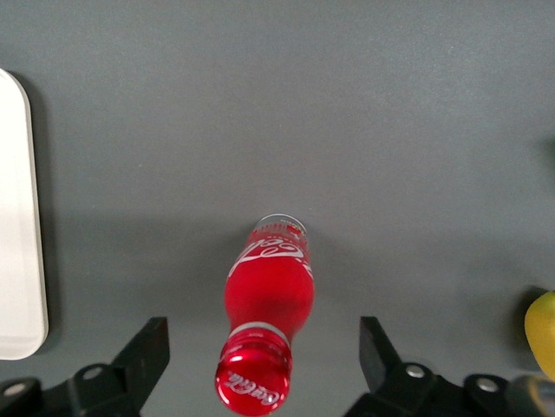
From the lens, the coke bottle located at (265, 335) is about 5.1 inches away.
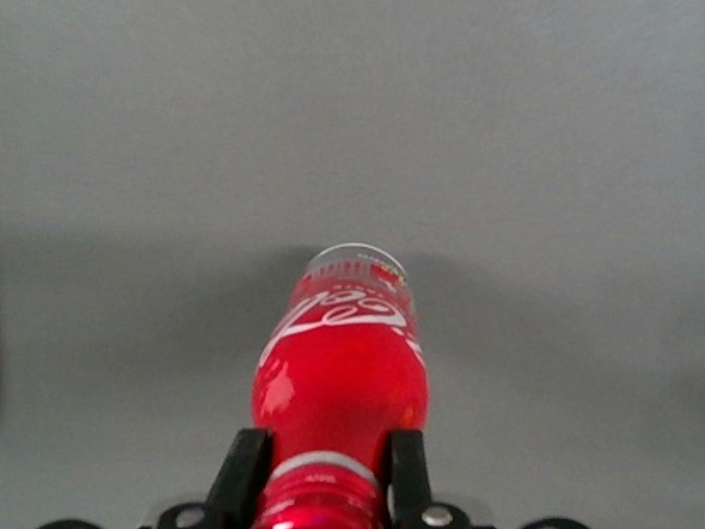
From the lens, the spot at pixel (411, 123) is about 13.1 inches away.
